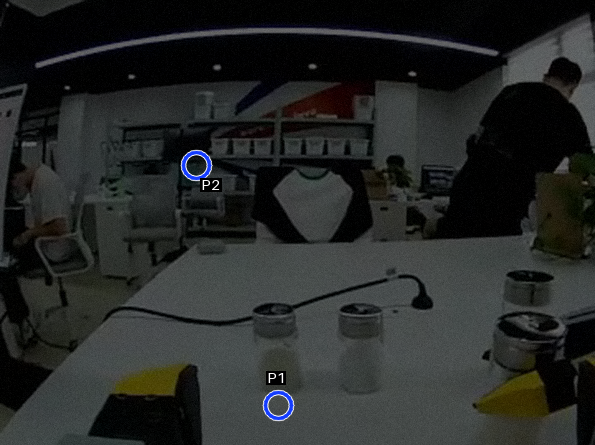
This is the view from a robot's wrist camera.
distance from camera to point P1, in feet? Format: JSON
{"value_ft": 1.0}
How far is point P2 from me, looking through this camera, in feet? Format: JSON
{"value_ft": 12.4}
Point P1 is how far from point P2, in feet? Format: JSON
{"value_ft": 12.3}
